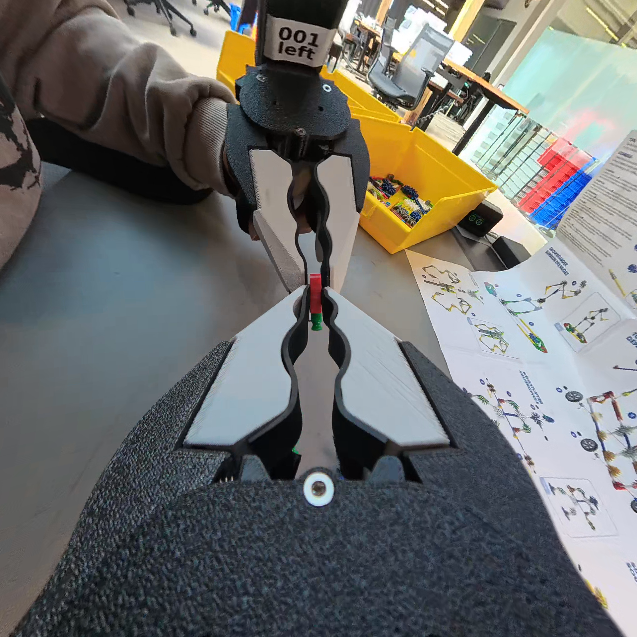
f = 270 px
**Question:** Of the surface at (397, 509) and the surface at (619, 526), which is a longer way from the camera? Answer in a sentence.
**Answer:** Looking at the surface at (397, 509) and the surface at (619, 526), the one further back is the surface at (619, 526).

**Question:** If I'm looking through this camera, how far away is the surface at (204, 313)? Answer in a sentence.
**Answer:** The range from the camera to the surface at (204, 313) is 0.226 meters.

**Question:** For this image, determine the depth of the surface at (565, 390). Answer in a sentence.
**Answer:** Measured from the camera, the surface at (565, 390) is 0.338 meters away.

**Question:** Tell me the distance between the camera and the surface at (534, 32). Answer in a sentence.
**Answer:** Measured from the camera, the surface at (534, 32) is 4.180 meters away.

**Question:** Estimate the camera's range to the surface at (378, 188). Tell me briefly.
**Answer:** The surface at (378, 188) sits 0.521 meters from the camera.

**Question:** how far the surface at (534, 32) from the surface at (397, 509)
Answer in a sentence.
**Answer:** The distance from the surface at (534, 32) to the surface at (397, 509) is 6.982 meters.

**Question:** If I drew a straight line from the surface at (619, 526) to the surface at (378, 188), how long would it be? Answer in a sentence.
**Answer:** In the real scene, the surface at (619, 526) and the surface at (378, 188) are separated by 0.550 meters, point to point.

